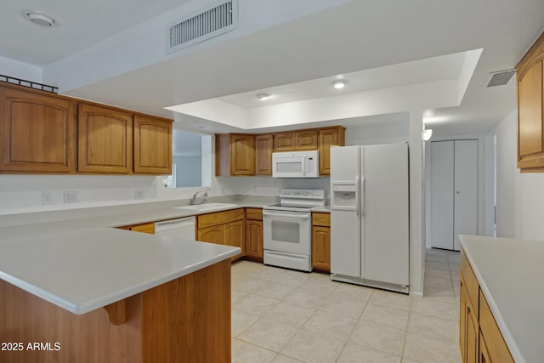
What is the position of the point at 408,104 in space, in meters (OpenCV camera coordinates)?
(1.54, -0.87, 3.12)

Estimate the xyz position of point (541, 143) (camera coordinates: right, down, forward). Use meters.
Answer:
(1.40, -0.20, 1.44)

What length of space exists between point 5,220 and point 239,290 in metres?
2.23

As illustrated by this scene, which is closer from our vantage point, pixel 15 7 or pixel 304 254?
pixel 15 7

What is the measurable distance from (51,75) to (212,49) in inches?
73.0

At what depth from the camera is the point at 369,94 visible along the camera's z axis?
3.36 metres

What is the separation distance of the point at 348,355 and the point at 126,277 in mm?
1747

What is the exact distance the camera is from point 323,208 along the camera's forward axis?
384cm

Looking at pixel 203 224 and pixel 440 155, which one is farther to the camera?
pixel 440 155

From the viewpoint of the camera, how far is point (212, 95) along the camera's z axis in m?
2.58

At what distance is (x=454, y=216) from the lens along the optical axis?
4688 millimetres

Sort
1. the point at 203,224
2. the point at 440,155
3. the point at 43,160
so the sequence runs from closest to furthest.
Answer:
the point at 43,160 → the point at 203,224 → the point at 440,155

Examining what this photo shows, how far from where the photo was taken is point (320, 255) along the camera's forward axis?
12.1 ft

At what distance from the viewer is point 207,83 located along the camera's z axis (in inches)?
88.7

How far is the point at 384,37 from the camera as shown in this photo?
58.9 inches

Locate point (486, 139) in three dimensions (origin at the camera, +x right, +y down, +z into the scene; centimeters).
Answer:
(342, -66, 442)

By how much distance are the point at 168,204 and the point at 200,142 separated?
11.4ft

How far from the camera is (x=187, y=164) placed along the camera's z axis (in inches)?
421

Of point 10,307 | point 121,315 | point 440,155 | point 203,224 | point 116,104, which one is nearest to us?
point 121,315

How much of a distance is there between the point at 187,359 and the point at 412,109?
3.13 metres

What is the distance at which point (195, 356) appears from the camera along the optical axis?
4.12ft

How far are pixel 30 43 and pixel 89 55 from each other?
1.31 ft

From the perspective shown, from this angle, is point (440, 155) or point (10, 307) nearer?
point (10, 307)
